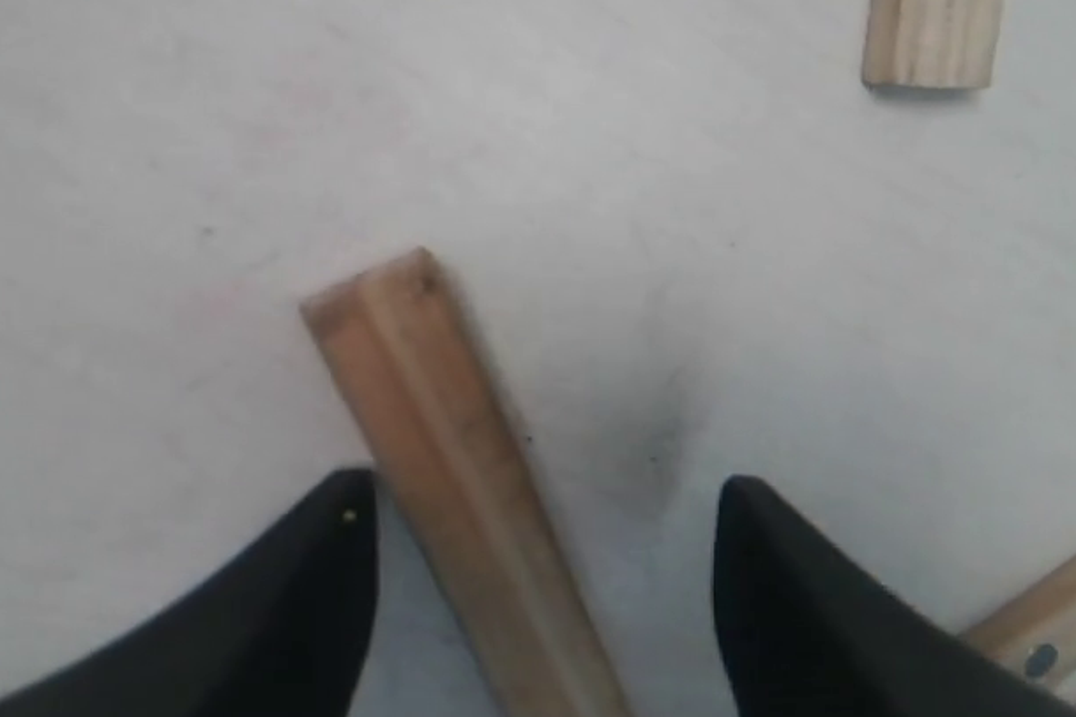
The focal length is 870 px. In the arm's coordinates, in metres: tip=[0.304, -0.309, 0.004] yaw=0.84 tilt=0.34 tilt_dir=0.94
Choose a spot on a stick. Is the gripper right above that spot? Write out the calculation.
Stick: pixel (407, 369)
Where the gripper would land: (539, 518)
Offset right in the image ≈ -0.018 m
Offset up in the image ≈ 0.026 m
Image right, in the arm's axes = (cos(yaw), sin(yaw)) = (cos(0.84), sin(0.84)) = (0.667, 0.745)
Image up, in the arm's axes = (-sin(yaw), cos(yaw)) = (-0.745, 0.667)
Move = offset right × image right + offset up × image up = -0.018 × (0.667, 0.745) + 0.026 × (-0.745, 0.667) = (-0.031, 0.004) m
Goal = tip + move = (0.304, -0.309) + (-0.031, 0.004) = (0.273, -0.305) m
Length of the move = √((-0.031)² + 0.004²) = 0.031 m
Lined up (within 0.02 m)? 0.031 ≥ 0.02, so no
